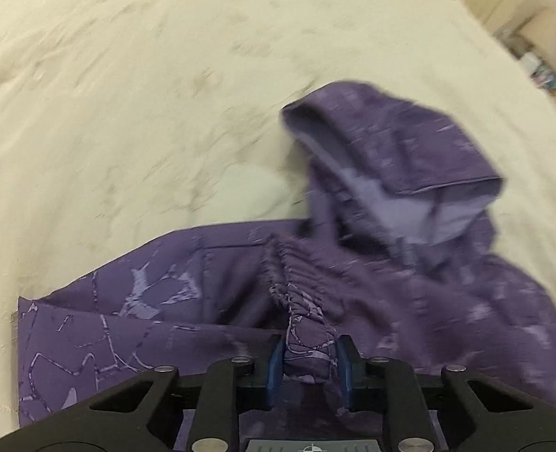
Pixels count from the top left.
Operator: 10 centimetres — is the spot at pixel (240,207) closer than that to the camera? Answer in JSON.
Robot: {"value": false}
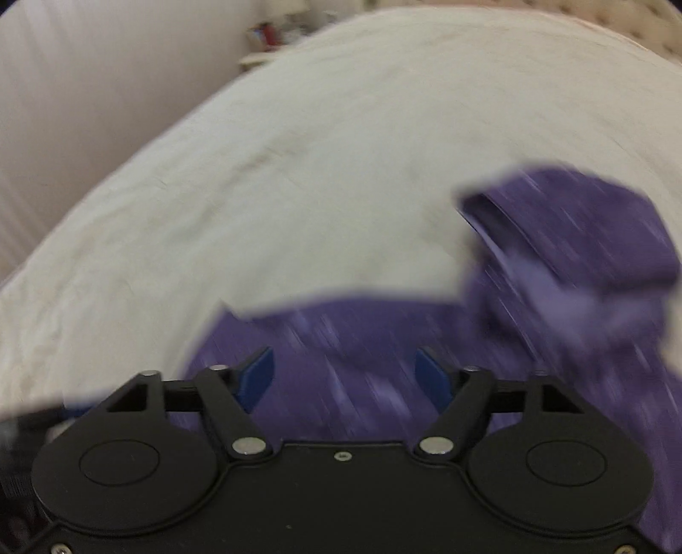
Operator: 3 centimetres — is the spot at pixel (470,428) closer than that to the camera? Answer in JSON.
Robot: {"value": false}
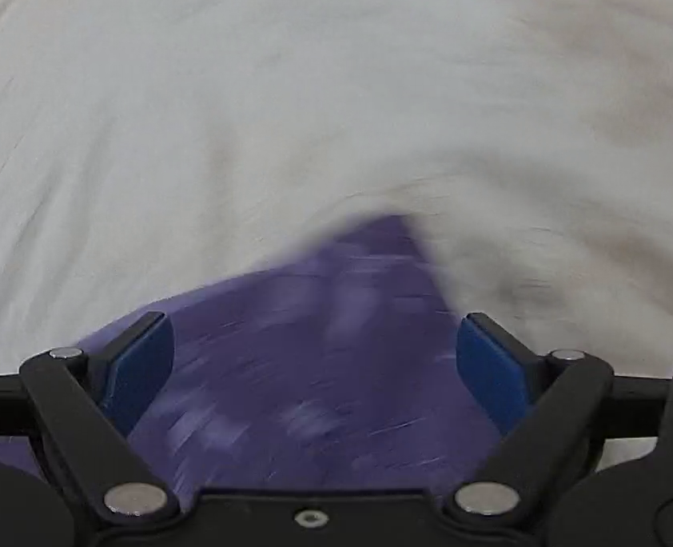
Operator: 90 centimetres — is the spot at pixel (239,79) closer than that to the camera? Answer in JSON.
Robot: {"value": true}
